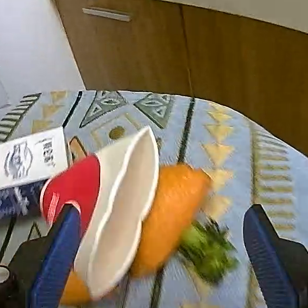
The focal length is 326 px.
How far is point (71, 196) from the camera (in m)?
0.185
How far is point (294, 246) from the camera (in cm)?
8.8
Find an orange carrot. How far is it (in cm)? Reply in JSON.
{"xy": [171, 218], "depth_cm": 18.6}
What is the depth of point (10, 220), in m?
0.245
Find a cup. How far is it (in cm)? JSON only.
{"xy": [113, 202], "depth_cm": 16.4}
